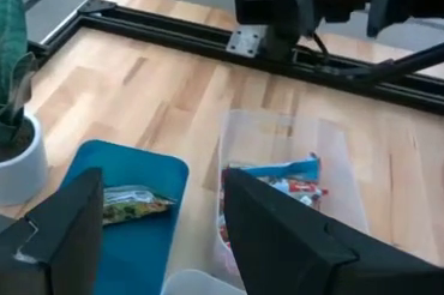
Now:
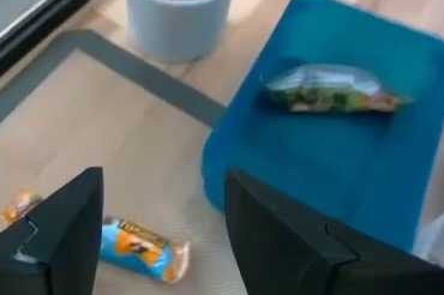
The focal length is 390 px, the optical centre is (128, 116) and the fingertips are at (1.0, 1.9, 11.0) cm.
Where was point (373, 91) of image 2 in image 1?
[150, 200]
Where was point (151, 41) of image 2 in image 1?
out of view
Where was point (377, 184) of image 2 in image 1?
[160, 266]
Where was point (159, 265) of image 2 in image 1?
out of view
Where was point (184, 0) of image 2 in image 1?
[4, 162]
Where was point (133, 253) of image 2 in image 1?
out of view
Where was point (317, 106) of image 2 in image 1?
[116, 218]
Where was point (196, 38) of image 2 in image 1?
[22, 185]
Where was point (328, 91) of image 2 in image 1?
[119, 206]
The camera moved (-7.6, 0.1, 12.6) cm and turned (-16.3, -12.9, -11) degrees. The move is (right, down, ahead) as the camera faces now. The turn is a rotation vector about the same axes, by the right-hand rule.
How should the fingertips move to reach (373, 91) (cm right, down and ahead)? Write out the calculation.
In image 1: (150, 200)
Lens distortion: small
Corrected for the turn = (150, 200) rotated by (16.3, 12.9, 11) degrees = (233, 100)
Disparity in x = 233 − 373 = -140 px
Pixels from centre = 233 − 128 = 105 px
Depth = (focal length × move right − pixels from centre × move ahead) ÷ disparity = (390 × (-7.6) − 105 × 12.6) ÷ (-140) = (-2964 − 1323) ÷ (-140) = -4287 ÷ (-140) = 30.6 cm
Right of the camera ≈ 19.5 cm
Down from the camera ≈ -2.0 cm
From the fingertips = (right, down, depth) − fingertips = (19.5, -2.0, 30.6) − (1.0, 1.9, 11.0) = (18.5, -3.9, 19.6) cm
Between the fingers? no
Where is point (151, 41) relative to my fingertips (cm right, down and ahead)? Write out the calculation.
In image 1: out of view, so can't triangulate
Depth by eye ≈ 34.4 cm
Right of the camera = (x − centre x) × depth ÷ focal length = (151 − 128) × 34.4 ÷ 390 = 2.0 cm
Down from the camera = (y − centre y) × depth ÷ focal length = (41 − 116) × 34.4 ÷ 390 = -6.6 cm
From the fingertips = (right, down, depth) − fingertips = (2.0, -6.6, 34.4) − (1.0, 1.9, 11.0) = (1.0, -8.5, 23.4) cm
Between the fingers? no
